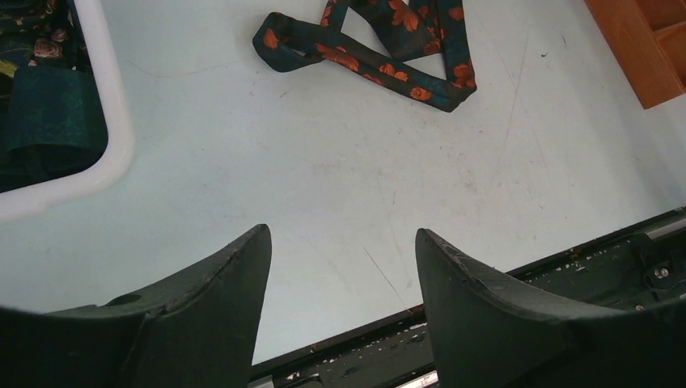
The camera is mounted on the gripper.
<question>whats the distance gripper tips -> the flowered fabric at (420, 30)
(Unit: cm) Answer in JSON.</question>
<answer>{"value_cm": 33}</answer>
